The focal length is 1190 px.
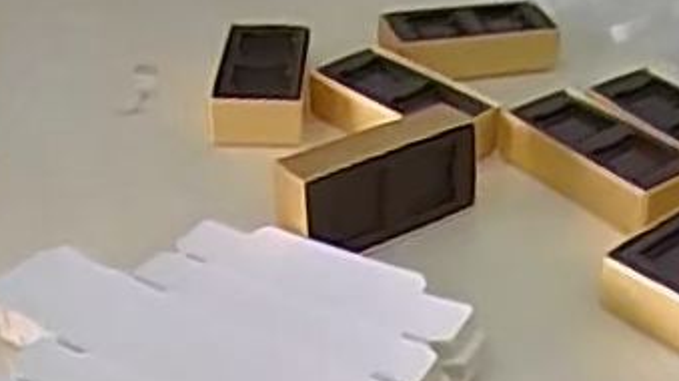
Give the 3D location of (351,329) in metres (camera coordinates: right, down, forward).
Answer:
(0.006, 0.064, 0.546)

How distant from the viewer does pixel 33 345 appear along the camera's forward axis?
1.805ft

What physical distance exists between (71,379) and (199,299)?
0.079 m

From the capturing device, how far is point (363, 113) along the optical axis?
0.752 m

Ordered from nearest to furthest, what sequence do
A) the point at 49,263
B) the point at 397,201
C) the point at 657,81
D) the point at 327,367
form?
the point at 327,367, the point at 49,263, the point at 397,201, the point at 657,81

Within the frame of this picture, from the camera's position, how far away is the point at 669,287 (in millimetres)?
566

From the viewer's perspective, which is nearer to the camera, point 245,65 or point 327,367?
point 327,367

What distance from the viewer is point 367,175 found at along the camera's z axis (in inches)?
24.72

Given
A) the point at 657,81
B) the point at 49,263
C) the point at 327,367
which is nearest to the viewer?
the point at 327,367

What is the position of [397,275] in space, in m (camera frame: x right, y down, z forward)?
(0.028, 0.041, 0.578)

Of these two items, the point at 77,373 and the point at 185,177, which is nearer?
the point at 77,373

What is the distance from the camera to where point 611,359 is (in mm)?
571

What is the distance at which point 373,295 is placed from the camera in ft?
1.850

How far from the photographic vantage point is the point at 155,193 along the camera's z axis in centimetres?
85.3

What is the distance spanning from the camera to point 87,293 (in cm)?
58.9

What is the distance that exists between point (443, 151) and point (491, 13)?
25.4cm

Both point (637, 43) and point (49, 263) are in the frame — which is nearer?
point (49, 263)

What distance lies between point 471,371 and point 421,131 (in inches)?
6.53

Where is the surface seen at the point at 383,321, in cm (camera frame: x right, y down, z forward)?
(2.0, 6.0, 54.8)

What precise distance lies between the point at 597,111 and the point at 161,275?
0.934 feet

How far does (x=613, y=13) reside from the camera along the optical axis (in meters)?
0.840

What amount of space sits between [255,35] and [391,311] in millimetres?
328
